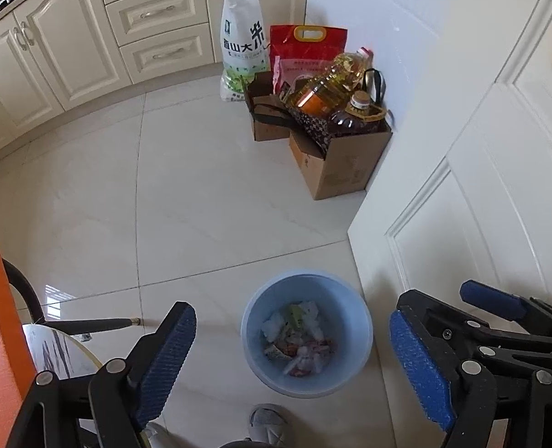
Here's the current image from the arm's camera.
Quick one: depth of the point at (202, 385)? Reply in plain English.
The picture puts the point at (202, 385) at a depth of 637 mm.
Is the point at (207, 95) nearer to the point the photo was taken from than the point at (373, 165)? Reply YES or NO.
NO
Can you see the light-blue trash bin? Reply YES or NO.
YES
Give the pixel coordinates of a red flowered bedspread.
No red flowered bedspread in view, so I can't say.
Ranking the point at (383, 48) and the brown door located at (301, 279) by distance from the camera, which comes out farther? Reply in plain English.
I can't spot any brown door.
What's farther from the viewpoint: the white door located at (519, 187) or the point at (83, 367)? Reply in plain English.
Of the white door located at (519, 187) and the point at (83, 367), the more distant from the viewpoint is the point at (83, 367).
